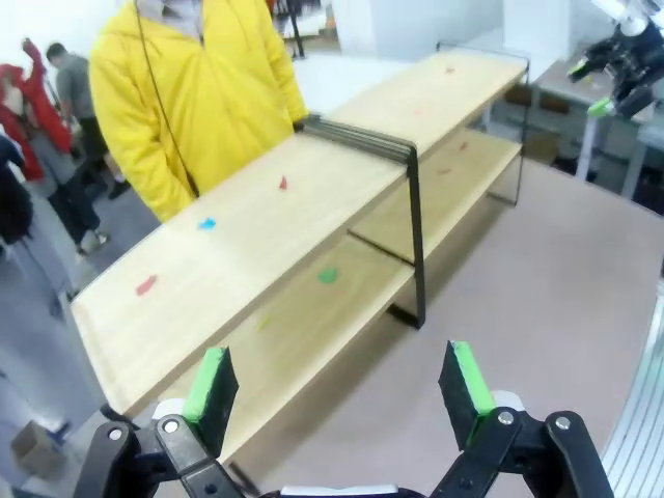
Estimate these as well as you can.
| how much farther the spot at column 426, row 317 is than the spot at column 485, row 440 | 23.1 inches |
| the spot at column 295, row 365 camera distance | 19.4 inches |
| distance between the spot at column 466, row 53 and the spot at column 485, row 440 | 31.1 inches |
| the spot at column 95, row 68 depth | 17.7 inches |
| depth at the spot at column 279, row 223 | 15.6 inches |
